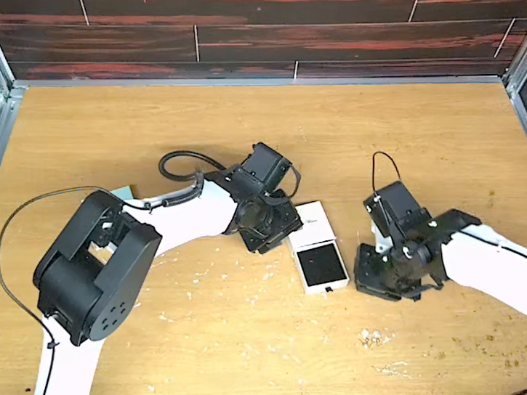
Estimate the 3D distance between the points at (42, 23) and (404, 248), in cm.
85.5
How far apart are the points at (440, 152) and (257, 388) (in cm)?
59.7
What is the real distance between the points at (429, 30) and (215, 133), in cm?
50.5
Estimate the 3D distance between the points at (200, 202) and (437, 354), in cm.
49.6
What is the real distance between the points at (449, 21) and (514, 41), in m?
0.179
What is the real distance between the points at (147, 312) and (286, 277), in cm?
24.5
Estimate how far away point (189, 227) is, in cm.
62.8
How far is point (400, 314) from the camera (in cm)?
89.0
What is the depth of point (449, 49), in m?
1.185
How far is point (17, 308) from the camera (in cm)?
53.6
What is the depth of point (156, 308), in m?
0.899
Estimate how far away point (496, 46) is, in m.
1.185
